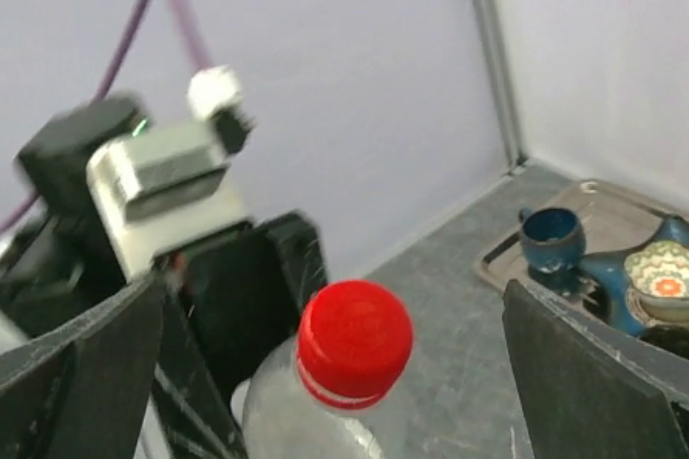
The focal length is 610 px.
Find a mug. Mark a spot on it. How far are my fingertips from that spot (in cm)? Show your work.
Where the fingertips would meet: pixel (332, 294), depth ≈ 14.9 cm
Mug: pixel (553, 240), depth ≈ 84.2 cm
Forward = object depth − fingertip depth = 84.2 − 14.9 = 69.3 cm
Right of the fingertips ≈ 30.0 cm
Down from the fingertips ≈ 2.2 cm
Straight-line distance = √(forward² + right² + down²) = √(69.3² + 30.0² + 2.2²) = 75.5 cm
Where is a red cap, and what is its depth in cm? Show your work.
Pixel: (354, 333)
Edge pixels: (355, 280), (355, 408)
Size in pixels = 408 − 280 = 128 px
Actual size ≈ 3.6 cm
Distance = focal length × actual size ÷ size in pixels = 610 × 3.6 ÷ 128 = 17.2 cm
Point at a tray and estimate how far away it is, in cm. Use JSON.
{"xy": [618, 217], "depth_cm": 86.4}
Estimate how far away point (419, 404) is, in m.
0.74
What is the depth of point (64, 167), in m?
0.29
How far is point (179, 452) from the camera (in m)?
0.27
